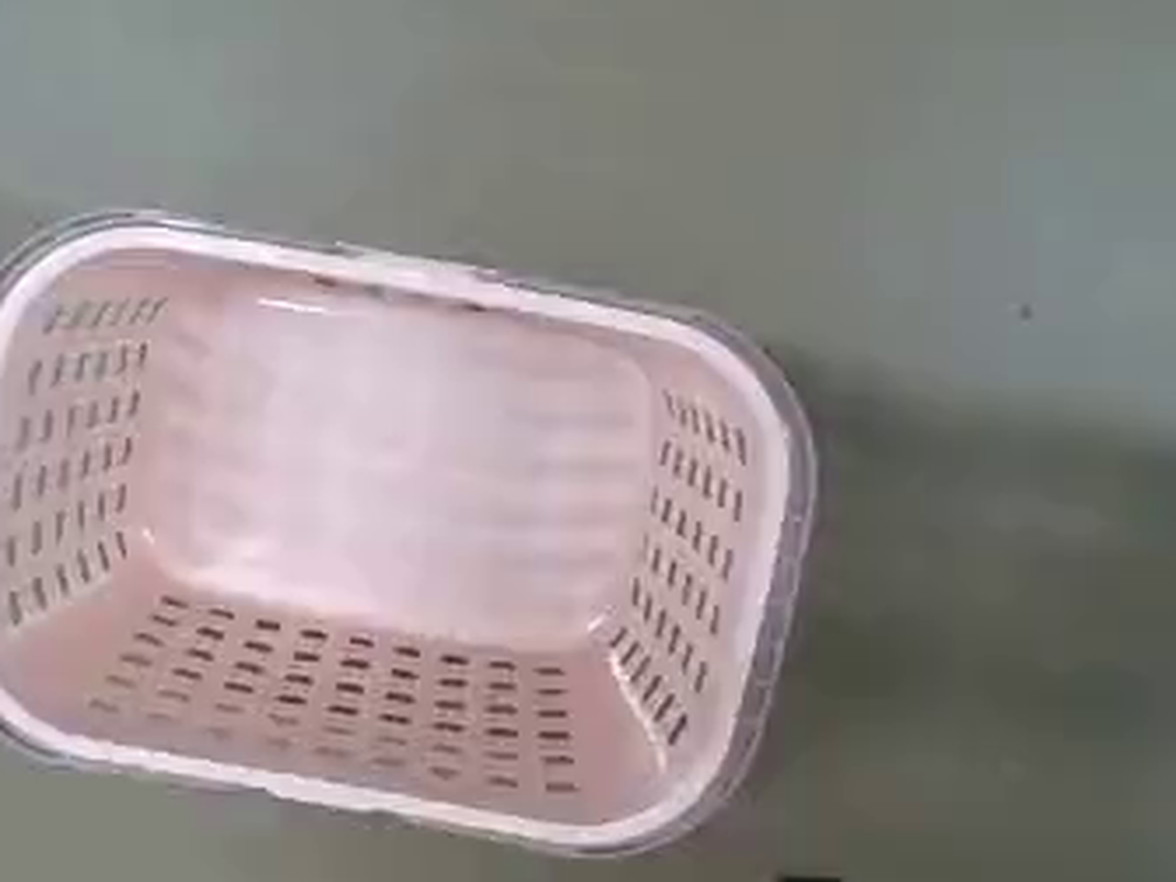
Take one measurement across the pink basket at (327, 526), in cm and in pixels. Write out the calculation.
Real size: about 20.0 cm
Edges: (318, 803), (416, 259)
Size in the image = sqrt((416 - 318)^2 + (803 - 259)^2) = 553 px
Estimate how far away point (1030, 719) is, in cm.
66.3
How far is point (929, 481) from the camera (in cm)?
64.5
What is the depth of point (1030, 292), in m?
0.63
